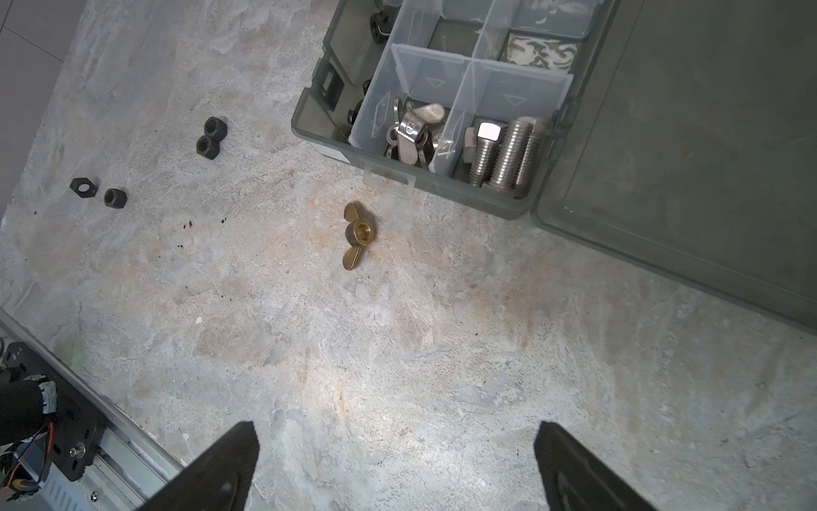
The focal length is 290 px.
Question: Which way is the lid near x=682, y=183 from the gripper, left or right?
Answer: Should be right.

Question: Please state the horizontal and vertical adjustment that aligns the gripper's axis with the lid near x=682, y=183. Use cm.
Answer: You'd move 20.3cm to the right and 4.9cm up.

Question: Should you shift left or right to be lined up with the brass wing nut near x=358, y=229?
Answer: From what I can see, left.

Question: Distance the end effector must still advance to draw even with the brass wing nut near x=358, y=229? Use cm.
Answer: Roughly 17.5cm ahead of the tips.

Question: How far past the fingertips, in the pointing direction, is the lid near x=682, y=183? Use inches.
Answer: 5.6in or so.

